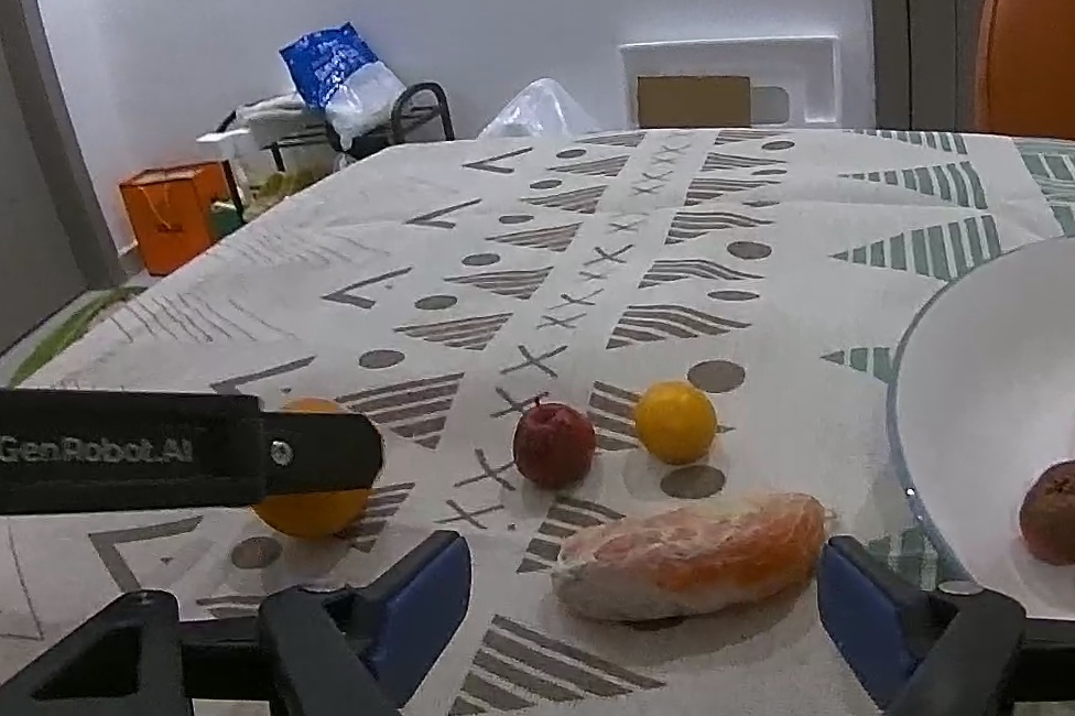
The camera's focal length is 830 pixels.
Question: Which side of the image would the small orange fruit at (x=290, y=520) move toward on its way to the white plate at (x=1000, y=366), the left or the right?
Answer: right

Question: Going by the photo, to move the small orange fruit at (x=290, y=520) to where the red fruit at (x=553, y=436) is, would you go right or left?
Answer: right

Question: Vertically in the image, from the white plate at (x=1000, y=366) to the small orange fruit at (x=290, y=520): up or down?
Answer: down

Question: Is the red fruit at (x=553, y=436) wider than 5.1 cm across? Return a boolean.
Answer: False

